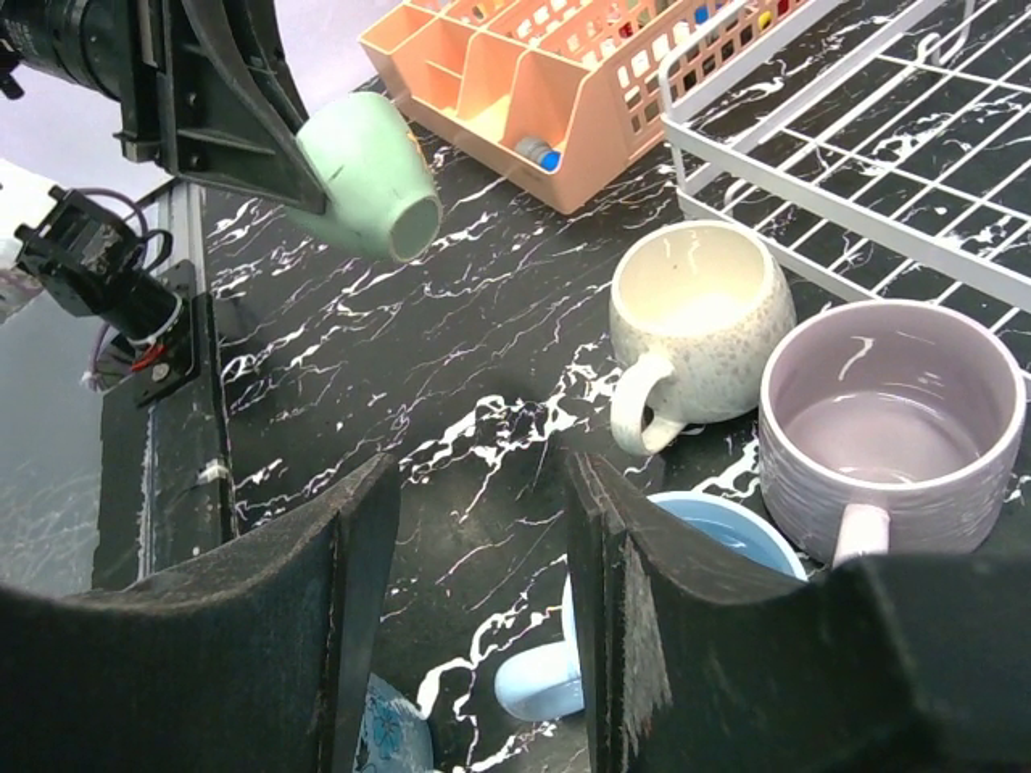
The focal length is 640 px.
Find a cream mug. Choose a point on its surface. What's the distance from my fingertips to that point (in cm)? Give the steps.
Where the fingertips would meet: at (482, 464), depth ≈ 14.9 cm
Cream mug: at (699, 305), depth ≈ 34.4 cm
Ahead = object depth - fingertip depth = 34.4 - 14.9 = 19.5 cm
Right of the fingertips ≈ 10.8 cm
Down from the fingertips ≈ -6.4 cm
Total distance = √(ahead² + right² + down²) = √(19.5² + 10.8² + (-6.4)²) = 23.2 cm
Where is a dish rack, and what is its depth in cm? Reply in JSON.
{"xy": [878, 177], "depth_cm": 41.1}
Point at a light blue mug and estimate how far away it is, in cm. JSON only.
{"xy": [538, 688], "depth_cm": 24.4}
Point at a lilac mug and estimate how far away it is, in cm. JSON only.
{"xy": [893, 409], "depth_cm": 31.6}
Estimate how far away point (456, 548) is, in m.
0.379
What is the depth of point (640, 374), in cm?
30.1
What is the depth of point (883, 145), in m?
0.425
